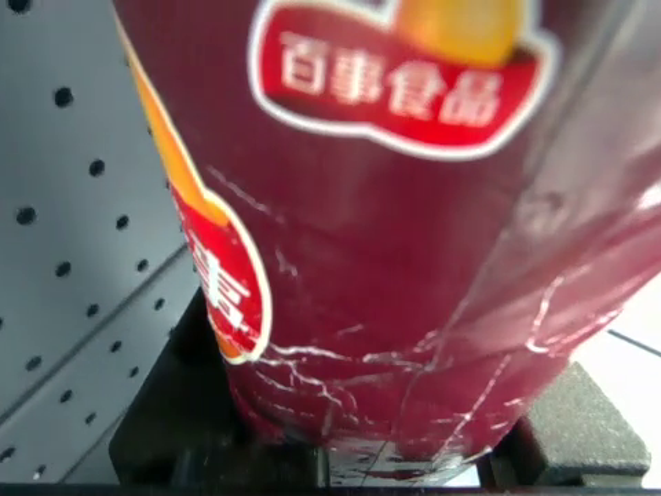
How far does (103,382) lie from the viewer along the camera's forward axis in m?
0.17

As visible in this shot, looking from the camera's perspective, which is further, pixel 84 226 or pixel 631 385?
pixel 631 385

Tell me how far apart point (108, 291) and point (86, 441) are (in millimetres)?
71

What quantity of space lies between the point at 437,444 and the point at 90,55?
0.404 feet

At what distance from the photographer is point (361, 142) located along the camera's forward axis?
0.03m

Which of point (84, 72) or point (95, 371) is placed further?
point (95, 371)

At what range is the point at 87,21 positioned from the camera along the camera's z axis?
0.11 meters

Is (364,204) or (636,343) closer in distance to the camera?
(364,204)

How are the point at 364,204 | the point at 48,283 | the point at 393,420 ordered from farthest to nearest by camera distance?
1. the point at 48,283
2. the point at 393,420
3. the point at 364,204

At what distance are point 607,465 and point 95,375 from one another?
167mm

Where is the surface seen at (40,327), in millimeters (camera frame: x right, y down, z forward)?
(-91, 25, 138)

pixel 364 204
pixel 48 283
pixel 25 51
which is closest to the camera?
pixel 364 204

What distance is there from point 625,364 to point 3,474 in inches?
10.96

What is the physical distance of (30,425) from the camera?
150mm

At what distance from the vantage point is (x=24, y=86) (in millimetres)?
105

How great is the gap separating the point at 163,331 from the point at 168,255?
0.04 meters

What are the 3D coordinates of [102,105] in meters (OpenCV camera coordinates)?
(-0.064, -0.040, 0.126)

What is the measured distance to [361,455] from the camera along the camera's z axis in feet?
0.23

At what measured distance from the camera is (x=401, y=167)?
34 millimetres

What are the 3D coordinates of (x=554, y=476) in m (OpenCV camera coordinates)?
(0.033, 0.034, 0.067)

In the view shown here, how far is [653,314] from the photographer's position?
0.26 meters

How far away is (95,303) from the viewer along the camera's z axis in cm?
15.4
